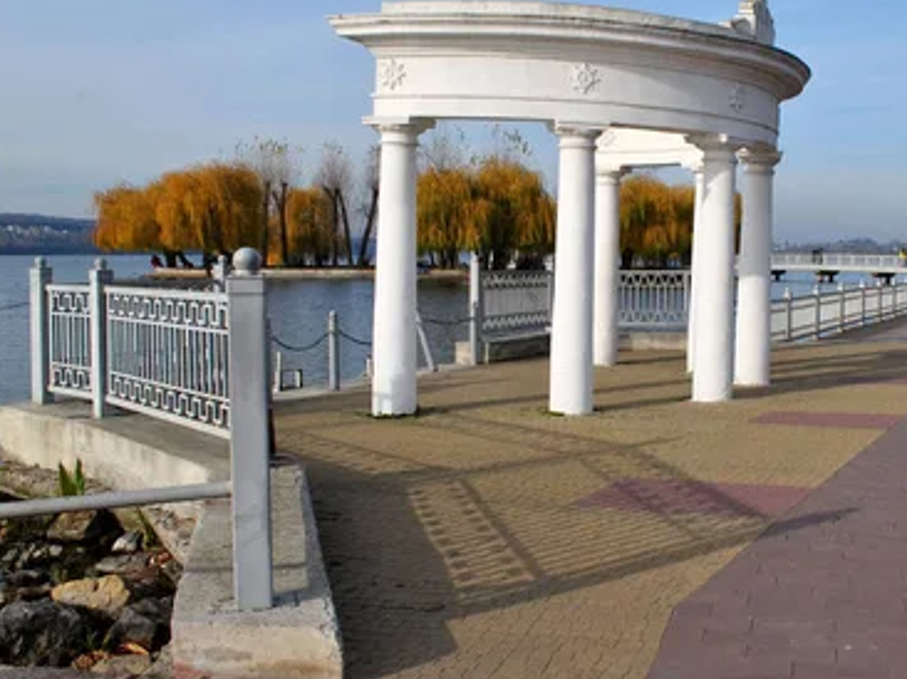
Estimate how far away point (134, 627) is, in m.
7.041
